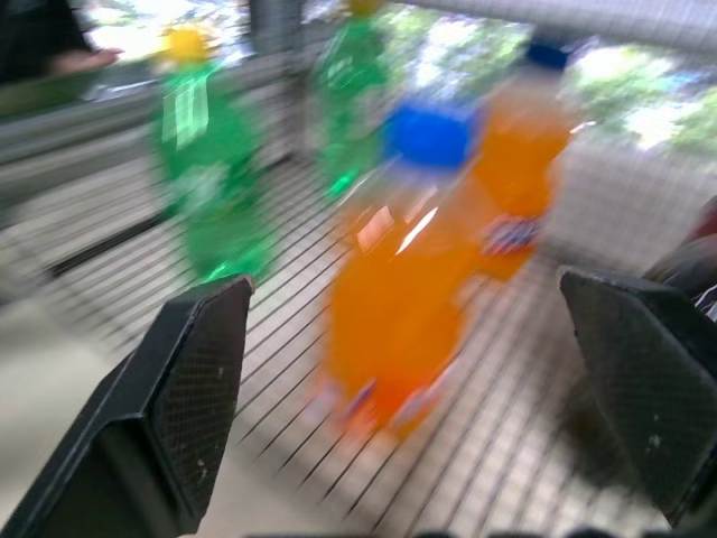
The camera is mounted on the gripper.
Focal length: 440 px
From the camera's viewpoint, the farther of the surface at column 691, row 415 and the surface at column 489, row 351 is the surface at column 489, row 351.
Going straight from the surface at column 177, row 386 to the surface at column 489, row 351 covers 9.4 inches.
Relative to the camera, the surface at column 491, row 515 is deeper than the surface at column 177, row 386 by 5.1 inches.
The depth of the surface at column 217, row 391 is 3.2 inches.
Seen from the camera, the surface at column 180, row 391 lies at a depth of 2.6 inches.
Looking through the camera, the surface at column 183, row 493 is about 2.6 inches away.
